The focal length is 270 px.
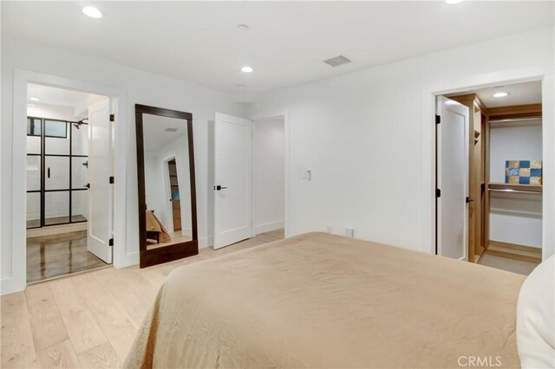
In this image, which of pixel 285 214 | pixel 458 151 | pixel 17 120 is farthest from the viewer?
pixel 285 214

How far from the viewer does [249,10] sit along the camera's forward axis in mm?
2148

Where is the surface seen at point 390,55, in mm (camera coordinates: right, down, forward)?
(1250, -1432, 2969)

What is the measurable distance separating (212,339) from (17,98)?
3.18 metres

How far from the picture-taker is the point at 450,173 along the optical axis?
3121mm

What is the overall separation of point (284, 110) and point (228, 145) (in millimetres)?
1079

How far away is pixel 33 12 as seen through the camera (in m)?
2.21

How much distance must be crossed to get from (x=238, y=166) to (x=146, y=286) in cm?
235

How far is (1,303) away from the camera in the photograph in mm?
2434

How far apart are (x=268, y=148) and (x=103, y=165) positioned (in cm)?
290

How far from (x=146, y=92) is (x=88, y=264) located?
2.39 meters

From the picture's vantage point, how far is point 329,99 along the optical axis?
148 inches

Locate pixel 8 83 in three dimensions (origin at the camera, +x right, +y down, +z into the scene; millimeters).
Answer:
(-2623, -984, 2617)

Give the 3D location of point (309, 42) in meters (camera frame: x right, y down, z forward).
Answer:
(0.31, -1.42, 2.67)

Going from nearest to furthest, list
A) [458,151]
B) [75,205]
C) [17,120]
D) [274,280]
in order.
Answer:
[274,280] → [17,120] → [458,151] → [75,205]

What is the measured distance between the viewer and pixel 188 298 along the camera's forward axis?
128 cm

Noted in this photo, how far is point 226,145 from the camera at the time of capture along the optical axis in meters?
4.37

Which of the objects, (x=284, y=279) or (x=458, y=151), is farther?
(x=458, y=151)

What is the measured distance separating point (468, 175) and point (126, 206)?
446 centimetres

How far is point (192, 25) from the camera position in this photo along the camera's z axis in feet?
7.77

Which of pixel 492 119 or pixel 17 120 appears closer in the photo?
pixel 17 120

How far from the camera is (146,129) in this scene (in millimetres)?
3555
